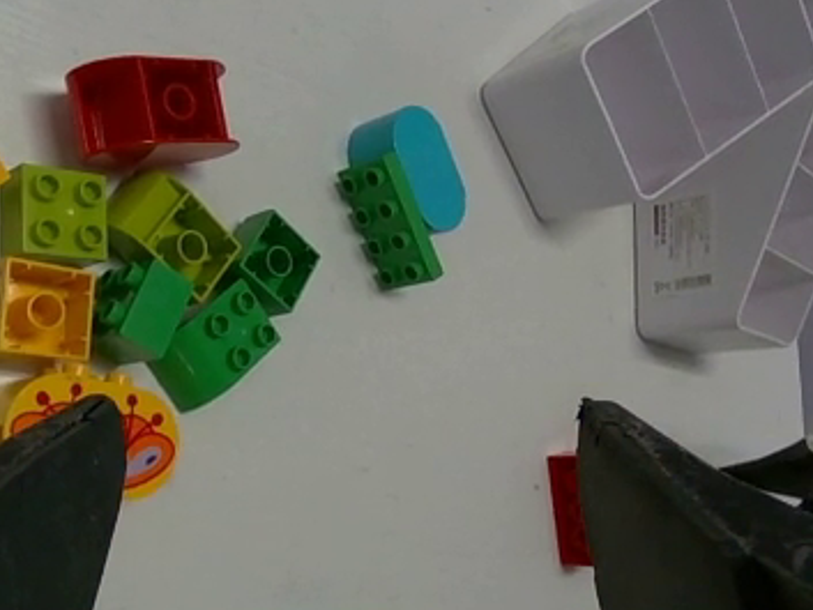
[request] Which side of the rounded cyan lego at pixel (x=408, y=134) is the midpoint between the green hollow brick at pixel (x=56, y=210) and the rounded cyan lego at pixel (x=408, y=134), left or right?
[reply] Left.
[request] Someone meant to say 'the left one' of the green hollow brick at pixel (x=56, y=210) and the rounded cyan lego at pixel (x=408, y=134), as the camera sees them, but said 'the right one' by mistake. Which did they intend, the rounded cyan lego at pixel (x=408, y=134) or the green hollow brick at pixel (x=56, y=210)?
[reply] The green hollow brick.
